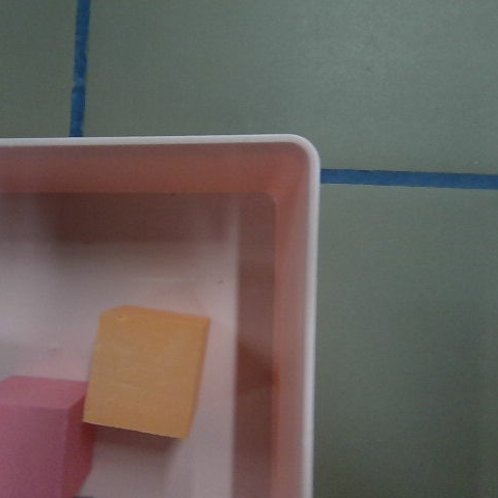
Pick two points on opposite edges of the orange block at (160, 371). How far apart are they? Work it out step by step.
Real size ≈ 6.2 cm
Edges: (92, 361), (199, 378)
Apparent size = sqrt((199 - 92)^2 + (378 - 361)^2) = 108 px
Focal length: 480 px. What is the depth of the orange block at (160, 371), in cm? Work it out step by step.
Distance = focal length * real size / apparent size = 480 * 6.2 / 108 = 27.6 cm
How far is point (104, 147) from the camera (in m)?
0.24
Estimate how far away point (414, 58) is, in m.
0.33
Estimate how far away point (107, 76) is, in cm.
34.8
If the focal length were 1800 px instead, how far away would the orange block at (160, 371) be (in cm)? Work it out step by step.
Distance = focal length * real size / apparent size = 1800 * 6.2 / 108 = 103.3 cm
